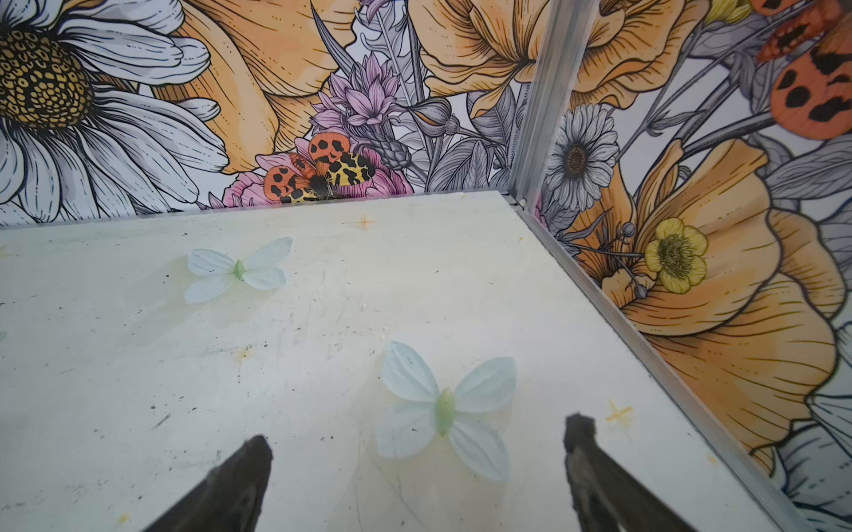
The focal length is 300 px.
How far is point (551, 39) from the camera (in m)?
0.362
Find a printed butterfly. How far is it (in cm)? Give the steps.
Location: (306, 180)
Endpoints: (265, 194), (352, 153)
Span in the image = √((352 - 265)² + (194 - 153)²) = 96 px
True span ≈ 13.5 cm
Depth = focal length · true span / span in the image = 300 · 13.5 / 96 = 42.2 cm
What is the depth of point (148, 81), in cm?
31.5
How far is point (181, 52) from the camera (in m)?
0.306
